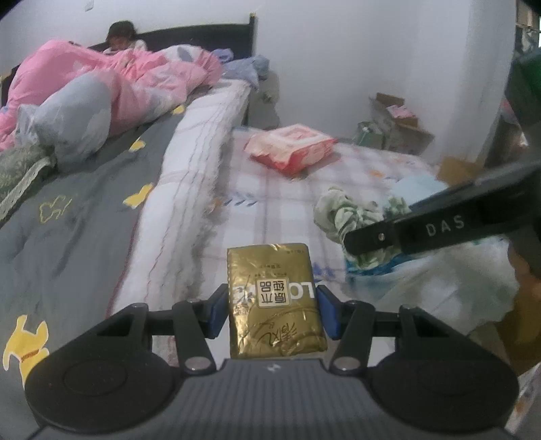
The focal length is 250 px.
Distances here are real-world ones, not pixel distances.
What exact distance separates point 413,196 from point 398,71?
1943 mm

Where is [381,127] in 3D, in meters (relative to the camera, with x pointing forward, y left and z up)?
(1.675, -0.823, 0.780)

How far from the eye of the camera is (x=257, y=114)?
6.028 feet

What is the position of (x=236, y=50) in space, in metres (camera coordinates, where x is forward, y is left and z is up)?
(1.441, 0.257, 1.266)

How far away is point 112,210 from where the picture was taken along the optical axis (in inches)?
10.37

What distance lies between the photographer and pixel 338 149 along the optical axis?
606mm

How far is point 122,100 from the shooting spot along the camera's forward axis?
0.45m

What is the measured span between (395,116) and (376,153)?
1.21m

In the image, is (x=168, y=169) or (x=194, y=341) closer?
(x=194, y=341)

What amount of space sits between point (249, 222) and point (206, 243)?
0.237 feet

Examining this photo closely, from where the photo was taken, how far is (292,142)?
467 mm

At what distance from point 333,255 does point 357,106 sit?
1868 millimetres

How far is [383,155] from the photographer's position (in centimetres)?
61.3

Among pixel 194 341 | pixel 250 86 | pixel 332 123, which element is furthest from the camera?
pixel 332 123

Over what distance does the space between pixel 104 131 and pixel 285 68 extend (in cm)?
159.9

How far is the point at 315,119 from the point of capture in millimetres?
1858

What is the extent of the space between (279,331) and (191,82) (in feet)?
3.11

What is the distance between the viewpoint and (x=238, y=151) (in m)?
0.52

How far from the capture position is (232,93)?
85.0cm

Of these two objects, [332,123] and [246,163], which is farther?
[332,123]

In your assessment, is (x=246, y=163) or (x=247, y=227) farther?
(x=246, y=163)

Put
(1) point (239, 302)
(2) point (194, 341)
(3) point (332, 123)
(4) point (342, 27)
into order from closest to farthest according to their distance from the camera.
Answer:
(2) point (194, 341) < (1) point (239, 302) < (4) point (342, 27) < (3) point (332, 123)

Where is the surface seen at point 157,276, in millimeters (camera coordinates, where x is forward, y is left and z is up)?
(203, 102, -40)
